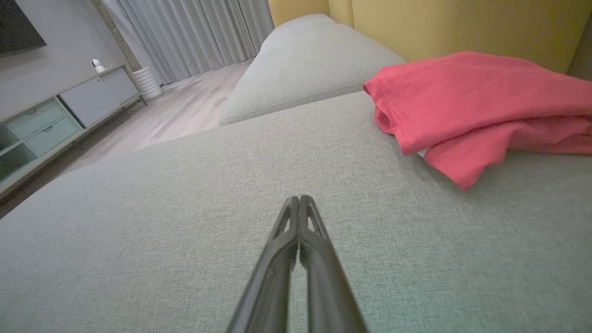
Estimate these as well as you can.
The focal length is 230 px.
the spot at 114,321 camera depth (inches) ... 7.1
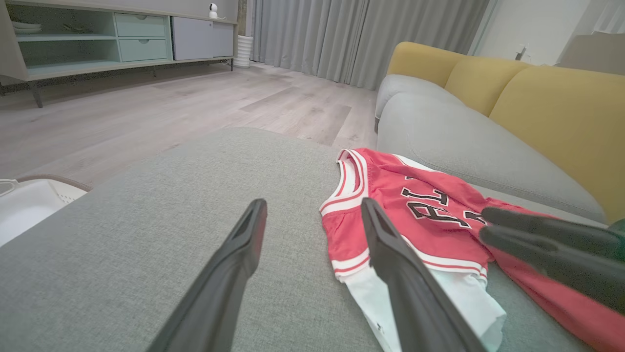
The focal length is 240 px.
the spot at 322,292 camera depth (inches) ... 7.9
